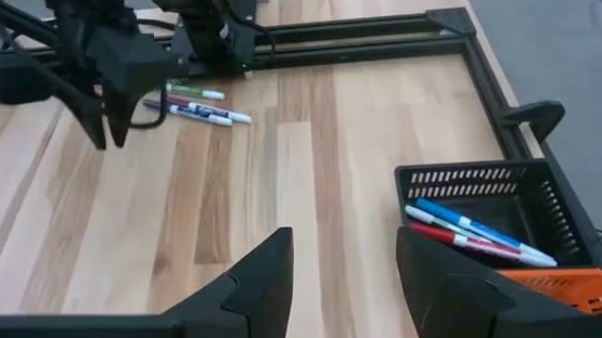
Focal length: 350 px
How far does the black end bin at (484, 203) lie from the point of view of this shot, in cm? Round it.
38 centimetres.
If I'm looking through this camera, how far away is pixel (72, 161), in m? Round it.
0.46 metres.
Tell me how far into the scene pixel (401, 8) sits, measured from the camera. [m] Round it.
0.57 metres.
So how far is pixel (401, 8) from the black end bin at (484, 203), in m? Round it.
0.35 metres.
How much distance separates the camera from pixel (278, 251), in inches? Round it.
3 inches.
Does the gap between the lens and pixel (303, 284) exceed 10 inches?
Yes.
